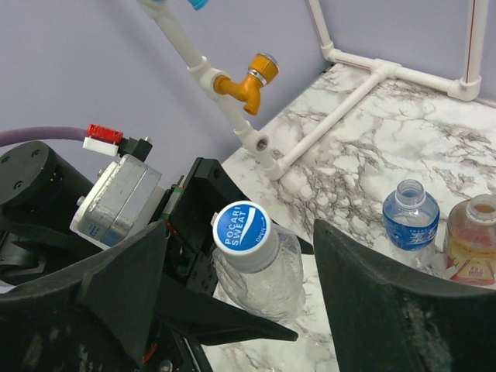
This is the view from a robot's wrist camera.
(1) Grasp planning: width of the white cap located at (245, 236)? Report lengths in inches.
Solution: ~1.2in
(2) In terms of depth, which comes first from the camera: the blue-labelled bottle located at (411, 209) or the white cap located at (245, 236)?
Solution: The white cap
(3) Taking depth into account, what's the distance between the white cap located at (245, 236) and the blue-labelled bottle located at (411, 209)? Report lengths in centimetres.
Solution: ~26.0cm
